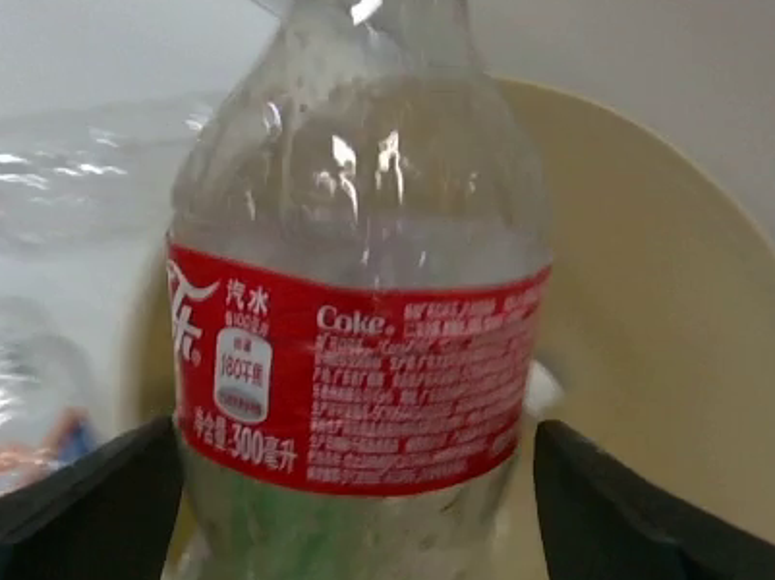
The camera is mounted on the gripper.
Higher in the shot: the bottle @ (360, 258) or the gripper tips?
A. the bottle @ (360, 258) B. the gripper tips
A
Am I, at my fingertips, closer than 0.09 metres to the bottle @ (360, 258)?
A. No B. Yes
B
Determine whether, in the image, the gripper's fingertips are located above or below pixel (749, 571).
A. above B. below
A
